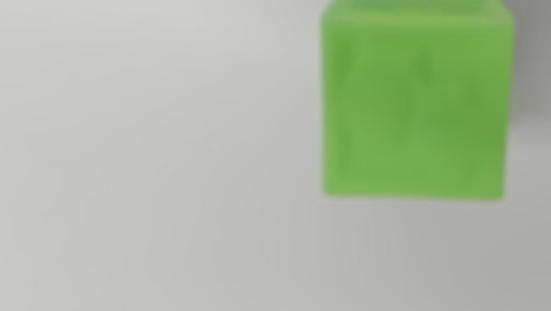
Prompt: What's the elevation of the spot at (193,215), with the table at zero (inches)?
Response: 0.0 inches

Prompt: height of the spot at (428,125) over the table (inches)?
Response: 4.2 inches

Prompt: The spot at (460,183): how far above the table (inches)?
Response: 4.2 inches

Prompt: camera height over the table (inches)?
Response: 14.3 inches

